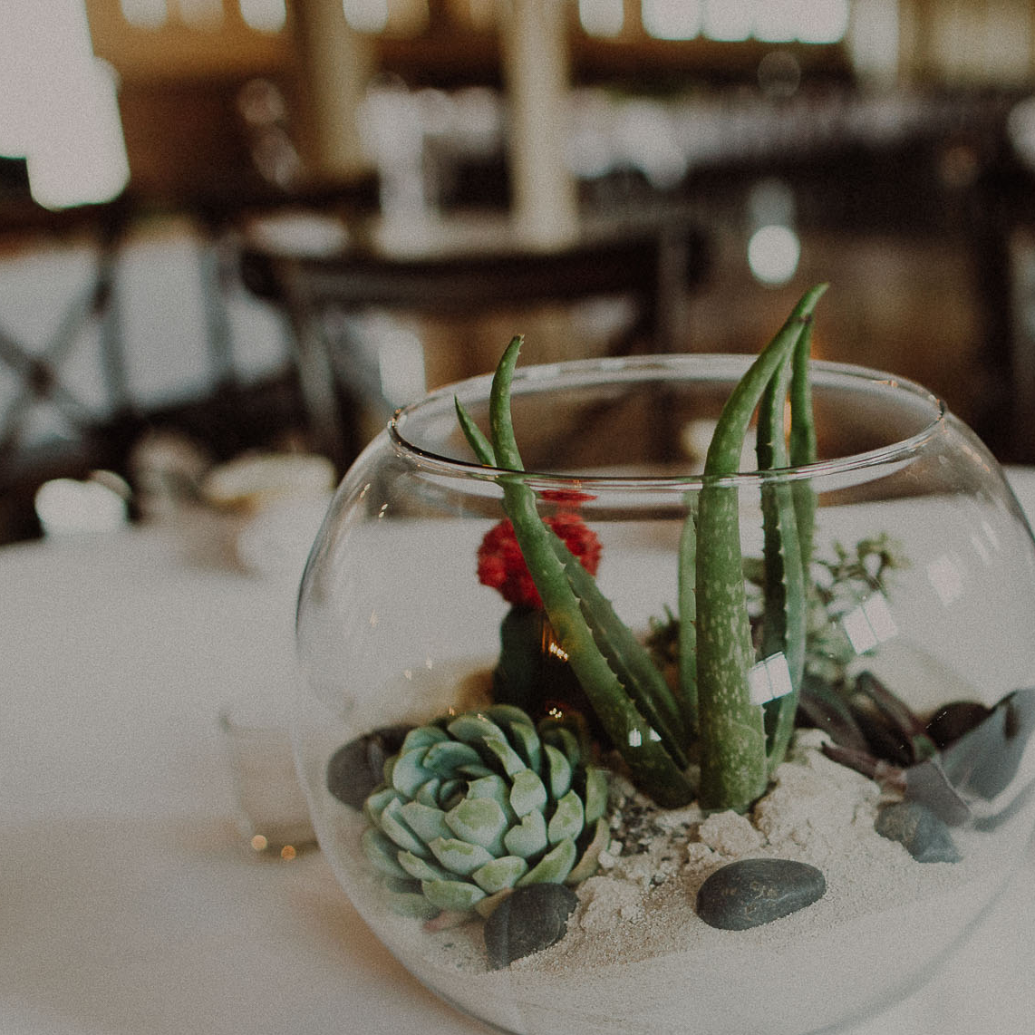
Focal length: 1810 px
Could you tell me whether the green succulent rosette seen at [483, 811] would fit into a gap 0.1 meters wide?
Yes.
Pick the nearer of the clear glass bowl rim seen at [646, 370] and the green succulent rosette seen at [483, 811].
Pretty sure it's the green succulent rosette.
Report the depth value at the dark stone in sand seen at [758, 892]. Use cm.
I'd say 43.8 centimeters.
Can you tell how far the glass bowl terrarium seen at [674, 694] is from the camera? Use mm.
I'd say 462 millimeters.
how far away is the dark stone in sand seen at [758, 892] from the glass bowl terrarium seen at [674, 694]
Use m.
approx 0.058 meters
